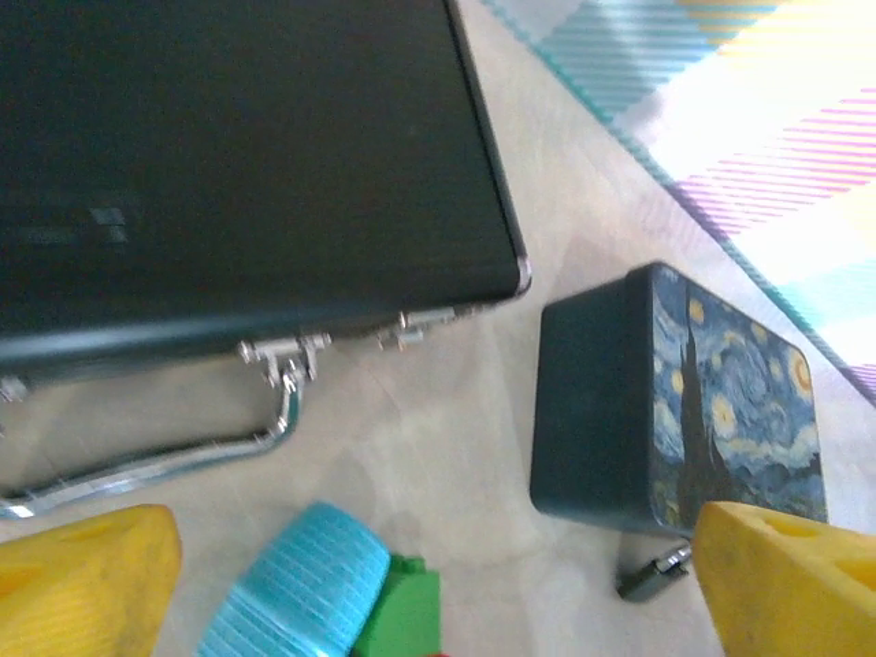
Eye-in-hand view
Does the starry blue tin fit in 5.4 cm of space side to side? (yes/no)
no
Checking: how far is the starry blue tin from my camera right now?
28.4 cm
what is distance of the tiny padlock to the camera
28.7 cm
